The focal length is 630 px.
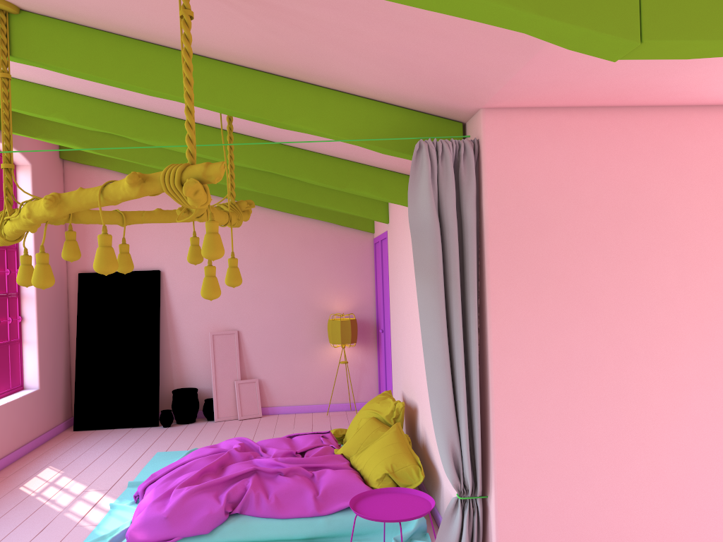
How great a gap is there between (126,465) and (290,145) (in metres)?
4.07

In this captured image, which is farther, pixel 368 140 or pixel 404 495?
pixel 404 495

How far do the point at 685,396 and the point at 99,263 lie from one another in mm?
3149

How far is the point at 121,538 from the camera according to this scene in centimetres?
497

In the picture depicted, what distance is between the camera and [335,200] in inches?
296

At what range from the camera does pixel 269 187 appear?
294 inches

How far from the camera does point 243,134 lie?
18.5ft

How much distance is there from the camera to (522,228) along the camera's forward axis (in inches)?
136

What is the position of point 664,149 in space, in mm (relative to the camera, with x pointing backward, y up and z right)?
(-3512, 724, 1697)

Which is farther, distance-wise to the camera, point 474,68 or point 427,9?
point 474,68

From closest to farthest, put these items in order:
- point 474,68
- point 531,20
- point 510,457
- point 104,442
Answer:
point 531,20, point 474,68, point 510,457, point 104,442

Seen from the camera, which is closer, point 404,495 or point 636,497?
point 636,497

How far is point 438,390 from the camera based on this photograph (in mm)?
3532

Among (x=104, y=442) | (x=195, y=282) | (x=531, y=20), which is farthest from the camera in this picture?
(x=195, y=282)

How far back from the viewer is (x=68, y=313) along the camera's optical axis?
29.8 ft

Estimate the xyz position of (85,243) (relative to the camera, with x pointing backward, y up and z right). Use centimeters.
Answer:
(-910, 51, -401)

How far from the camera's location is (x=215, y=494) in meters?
4.88

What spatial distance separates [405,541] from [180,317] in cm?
559

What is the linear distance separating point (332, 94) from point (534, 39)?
150 centimetres

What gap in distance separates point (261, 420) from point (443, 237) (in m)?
6.17

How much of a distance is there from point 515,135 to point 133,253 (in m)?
7.09

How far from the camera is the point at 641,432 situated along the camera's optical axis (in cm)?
351

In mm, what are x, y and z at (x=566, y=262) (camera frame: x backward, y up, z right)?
(-3468, 89, 1136)
